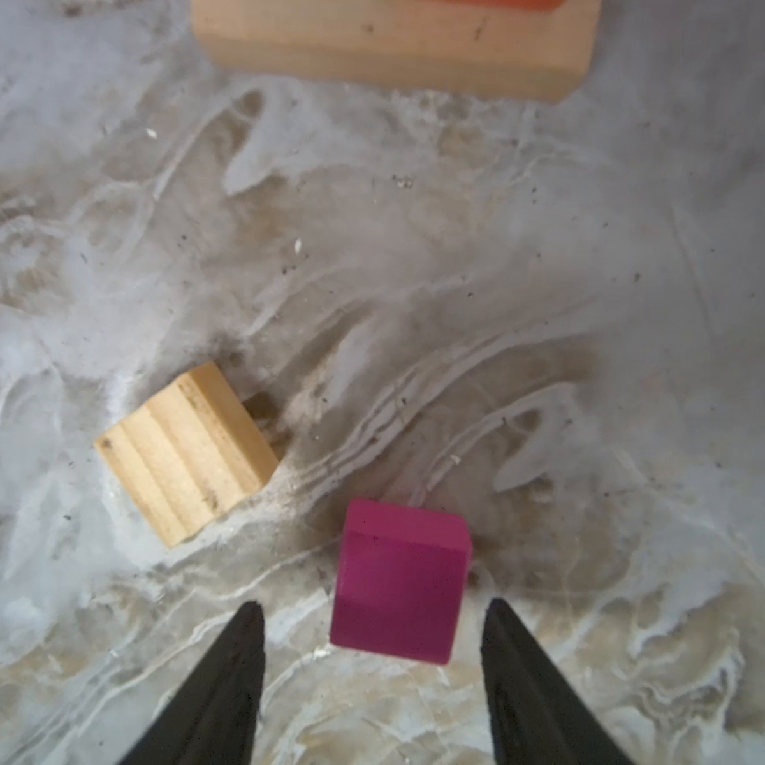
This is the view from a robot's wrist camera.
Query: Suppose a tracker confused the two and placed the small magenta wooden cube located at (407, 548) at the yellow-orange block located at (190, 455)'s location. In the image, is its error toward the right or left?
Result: left
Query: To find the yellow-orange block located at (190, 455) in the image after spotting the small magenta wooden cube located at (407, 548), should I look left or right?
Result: left
